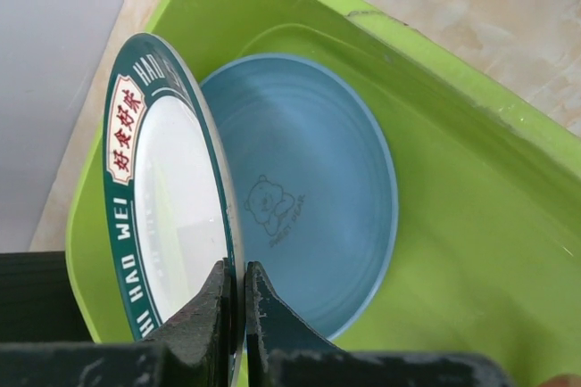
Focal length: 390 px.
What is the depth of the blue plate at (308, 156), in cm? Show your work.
True size ≈ 16.9 cm
Edge pixels: (278, 54), (348, 324)
Apparent size = √((348 - 278)² + (324 - 54)²) = 279 px
Depth = focal length × true size / apparent size = 390 × 16.9 / 279 = 23.6 cm
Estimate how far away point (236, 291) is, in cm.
11.6
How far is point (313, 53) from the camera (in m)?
0.249
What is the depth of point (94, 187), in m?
0.301
